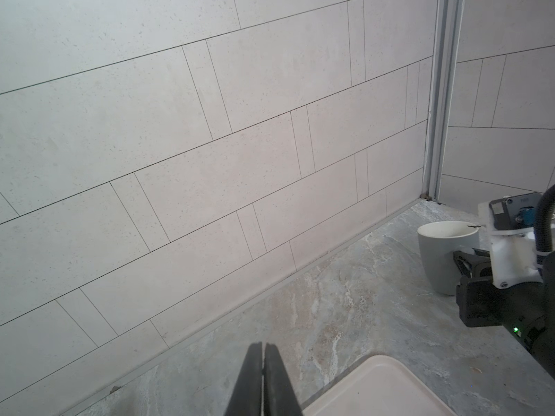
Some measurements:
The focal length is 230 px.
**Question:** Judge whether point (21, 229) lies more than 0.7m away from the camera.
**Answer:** No

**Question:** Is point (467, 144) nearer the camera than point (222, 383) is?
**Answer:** No

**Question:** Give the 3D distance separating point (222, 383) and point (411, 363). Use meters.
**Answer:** Approx. 0.299m

